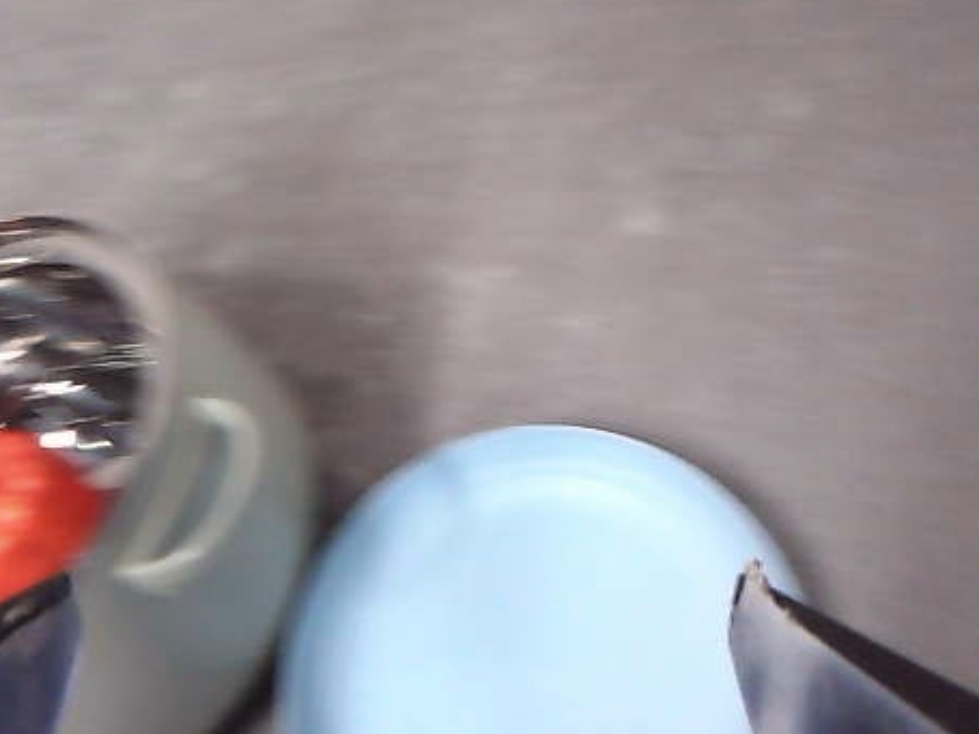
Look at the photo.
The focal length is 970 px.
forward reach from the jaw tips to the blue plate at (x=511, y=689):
20.0 centimetres
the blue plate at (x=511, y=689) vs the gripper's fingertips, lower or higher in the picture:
lower
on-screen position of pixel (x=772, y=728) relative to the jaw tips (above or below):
below
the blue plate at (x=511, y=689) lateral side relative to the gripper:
right
